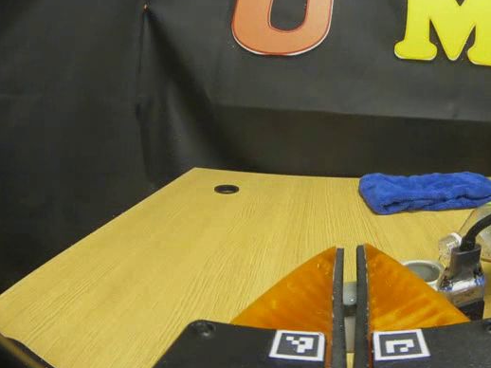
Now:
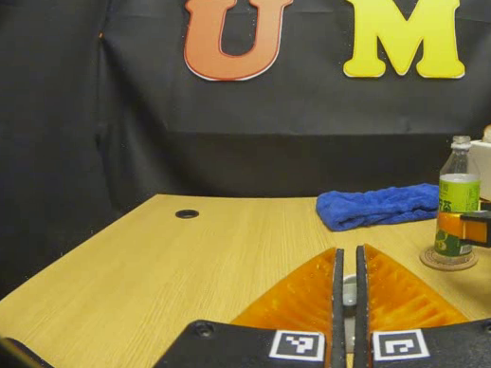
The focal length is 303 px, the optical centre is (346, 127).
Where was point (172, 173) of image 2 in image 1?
[213, 146]
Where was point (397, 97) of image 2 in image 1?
[447, 81]
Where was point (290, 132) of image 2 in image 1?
[338, 111]
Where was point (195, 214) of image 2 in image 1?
[235, 190]
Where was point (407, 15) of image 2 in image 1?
[460, 0]
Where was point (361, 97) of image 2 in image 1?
[411, 79]
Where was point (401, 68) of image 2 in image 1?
[452, 53]
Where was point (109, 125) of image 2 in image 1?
[149, 97]
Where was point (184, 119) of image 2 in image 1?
[229, 94]
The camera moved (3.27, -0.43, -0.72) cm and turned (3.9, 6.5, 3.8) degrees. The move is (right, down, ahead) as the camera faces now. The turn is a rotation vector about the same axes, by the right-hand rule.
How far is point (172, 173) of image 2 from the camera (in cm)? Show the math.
In image 1: (213, 146)
Lens distortion: too large to triangulate
Depth: about 71.7 cm
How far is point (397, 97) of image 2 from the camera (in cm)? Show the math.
In image 1: (447, 81)
Lens distortion: too large to triangulate
Depth: about 75.9 cm
